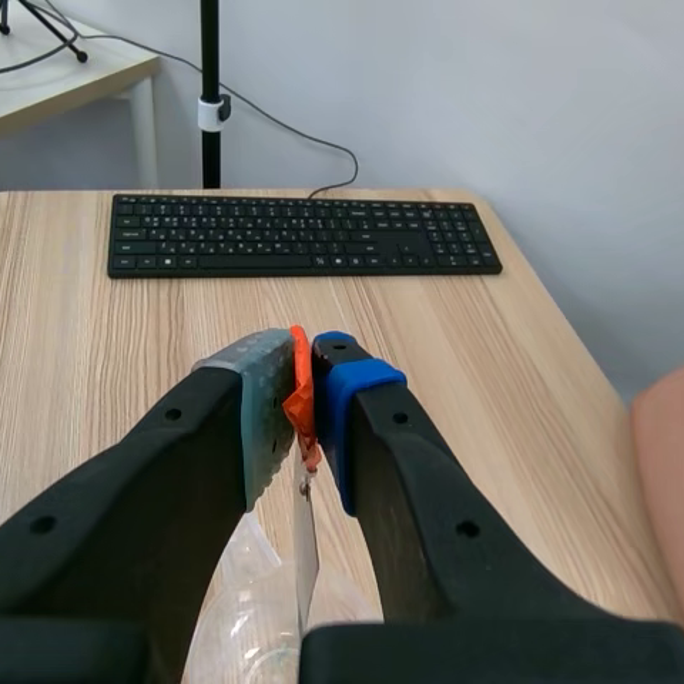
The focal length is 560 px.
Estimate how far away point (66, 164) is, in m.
0.94
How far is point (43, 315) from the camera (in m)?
0.48
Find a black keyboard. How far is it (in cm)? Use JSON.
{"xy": [185, 235], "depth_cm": 56.5}
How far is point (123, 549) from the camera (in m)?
0.07
